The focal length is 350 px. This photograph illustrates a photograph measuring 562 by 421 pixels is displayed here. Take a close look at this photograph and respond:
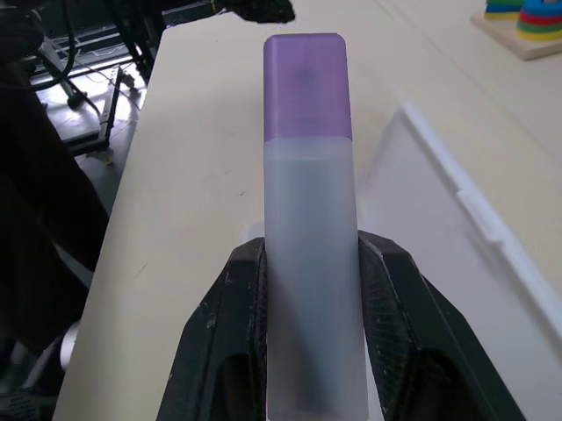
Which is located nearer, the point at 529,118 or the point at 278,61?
the point at 278,61

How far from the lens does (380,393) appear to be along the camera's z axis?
0.235 ft

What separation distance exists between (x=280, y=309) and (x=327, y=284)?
1.3 centimetres

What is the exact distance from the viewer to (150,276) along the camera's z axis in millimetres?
272

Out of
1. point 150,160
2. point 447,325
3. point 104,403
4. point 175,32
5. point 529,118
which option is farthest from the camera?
point 175,32

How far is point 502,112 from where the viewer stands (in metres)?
0.330

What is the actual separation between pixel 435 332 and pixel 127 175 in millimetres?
366

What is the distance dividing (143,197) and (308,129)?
283mm

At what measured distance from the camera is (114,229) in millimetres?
316

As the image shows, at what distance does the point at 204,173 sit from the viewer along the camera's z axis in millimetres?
345

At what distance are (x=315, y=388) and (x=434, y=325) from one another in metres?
0.036

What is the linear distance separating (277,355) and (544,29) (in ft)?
1.577

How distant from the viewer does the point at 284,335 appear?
0.083 m

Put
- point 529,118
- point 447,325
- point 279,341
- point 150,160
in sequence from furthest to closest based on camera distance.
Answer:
point 150,160
point 529,118
point 279,341
point 447,325

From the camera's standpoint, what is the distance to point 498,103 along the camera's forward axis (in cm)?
34.1

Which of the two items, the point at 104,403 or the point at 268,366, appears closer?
the point at 268,366

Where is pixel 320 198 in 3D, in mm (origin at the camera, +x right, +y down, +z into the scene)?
(11, -3, 88)

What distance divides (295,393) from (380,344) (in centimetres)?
2.6

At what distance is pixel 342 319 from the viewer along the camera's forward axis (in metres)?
0.083

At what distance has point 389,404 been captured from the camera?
6.7cm

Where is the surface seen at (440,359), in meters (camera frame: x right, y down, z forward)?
(0.027, 0.025, 0.057)

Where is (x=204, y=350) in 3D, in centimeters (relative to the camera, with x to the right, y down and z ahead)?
(-1.3, 2.4, 6.0)
